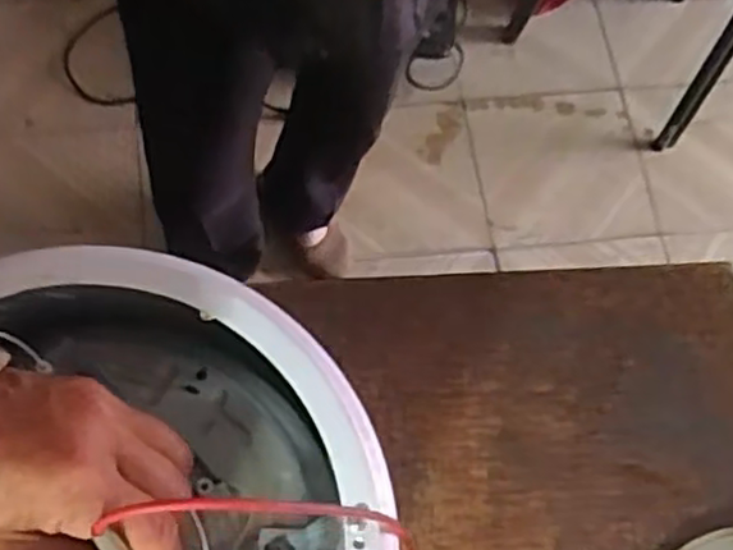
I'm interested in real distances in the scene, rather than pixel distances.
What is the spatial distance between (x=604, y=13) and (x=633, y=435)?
1090mm

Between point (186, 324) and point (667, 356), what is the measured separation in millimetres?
326

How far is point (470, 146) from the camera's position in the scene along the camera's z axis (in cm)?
146.7

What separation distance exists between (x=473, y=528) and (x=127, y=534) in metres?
0.291

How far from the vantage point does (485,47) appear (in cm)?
149.0

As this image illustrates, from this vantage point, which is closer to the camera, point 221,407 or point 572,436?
point 221,407

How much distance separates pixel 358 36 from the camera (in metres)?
0.693

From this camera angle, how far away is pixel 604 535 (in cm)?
54.4

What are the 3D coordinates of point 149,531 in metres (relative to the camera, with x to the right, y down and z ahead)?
(-0.079, 0.093, 0.303)

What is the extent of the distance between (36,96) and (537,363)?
1096 mm

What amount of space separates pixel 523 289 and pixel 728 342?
5.44 inches

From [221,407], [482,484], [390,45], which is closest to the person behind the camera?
[221,407]

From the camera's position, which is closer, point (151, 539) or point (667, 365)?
point (151, 539)

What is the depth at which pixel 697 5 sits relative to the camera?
153.7 centimetres

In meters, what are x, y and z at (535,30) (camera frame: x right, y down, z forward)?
(0.264, -0.387, 1.501)

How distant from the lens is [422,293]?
1.915ft

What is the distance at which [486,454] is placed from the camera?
1.821 ft

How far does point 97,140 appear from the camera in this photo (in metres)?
1.358

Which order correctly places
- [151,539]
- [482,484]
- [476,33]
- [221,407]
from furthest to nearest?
[476,33] > [482,484] > [221,407] > [151,539]

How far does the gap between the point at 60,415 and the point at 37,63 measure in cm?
124.5

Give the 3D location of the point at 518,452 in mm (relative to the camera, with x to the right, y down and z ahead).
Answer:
(95, 113, 558)

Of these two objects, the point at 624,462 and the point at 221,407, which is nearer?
the point at 221,407

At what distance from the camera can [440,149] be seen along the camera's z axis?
148.3cm
